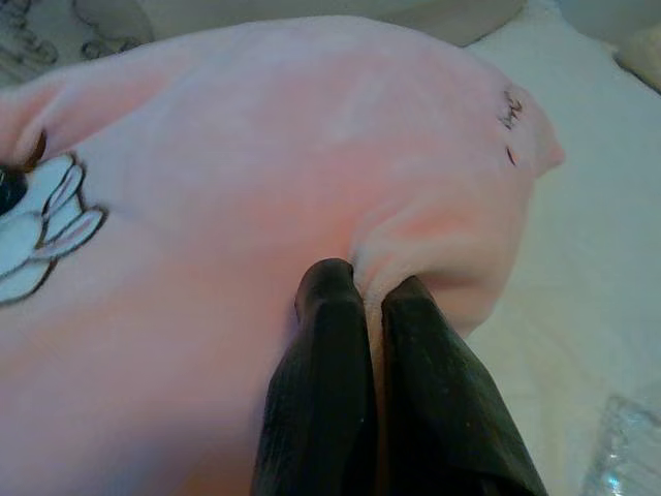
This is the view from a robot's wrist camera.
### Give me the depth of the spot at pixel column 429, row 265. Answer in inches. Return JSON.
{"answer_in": 3.8}

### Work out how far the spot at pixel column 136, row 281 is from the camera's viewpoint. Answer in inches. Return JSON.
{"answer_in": 4.5}

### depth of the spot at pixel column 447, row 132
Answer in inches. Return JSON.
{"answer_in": 6.1}

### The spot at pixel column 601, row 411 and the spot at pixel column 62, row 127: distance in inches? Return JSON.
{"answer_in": 15.2}

